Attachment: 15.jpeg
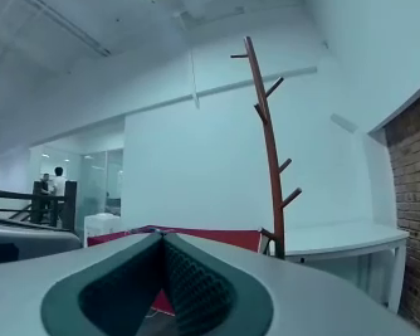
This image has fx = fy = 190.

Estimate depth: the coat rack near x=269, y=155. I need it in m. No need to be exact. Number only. 0.6
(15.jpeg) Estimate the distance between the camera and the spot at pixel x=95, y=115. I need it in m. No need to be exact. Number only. 2.3
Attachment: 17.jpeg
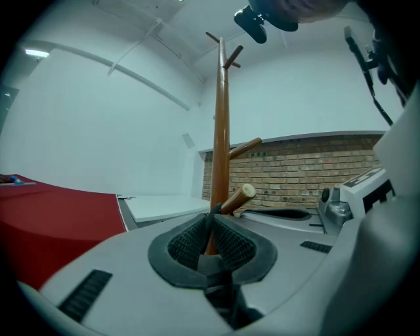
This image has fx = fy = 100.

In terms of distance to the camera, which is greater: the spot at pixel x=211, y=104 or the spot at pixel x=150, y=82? spot at pixel x=211, y=104
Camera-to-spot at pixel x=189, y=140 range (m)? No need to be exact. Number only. 1.4
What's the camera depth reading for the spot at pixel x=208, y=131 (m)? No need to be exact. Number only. 1.4
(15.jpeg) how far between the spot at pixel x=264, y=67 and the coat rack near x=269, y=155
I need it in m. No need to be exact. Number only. 1.5
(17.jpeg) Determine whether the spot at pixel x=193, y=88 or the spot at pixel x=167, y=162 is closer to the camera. spot at pixel x=167, y=162
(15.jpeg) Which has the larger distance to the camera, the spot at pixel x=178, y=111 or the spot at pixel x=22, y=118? spot at pixel x=22, y=118
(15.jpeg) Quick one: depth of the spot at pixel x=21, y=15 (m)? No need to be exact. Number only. 1.3
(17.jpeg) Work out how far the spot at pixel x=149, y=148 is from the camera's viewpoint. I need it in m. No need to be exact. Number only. 1.0
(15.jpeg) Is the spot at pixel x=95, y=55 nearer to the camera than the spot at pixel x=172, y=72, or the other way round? spot at pixel x=172, y=72
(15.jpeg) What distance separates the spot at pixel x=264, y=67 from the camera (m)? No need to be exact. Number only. 1.7
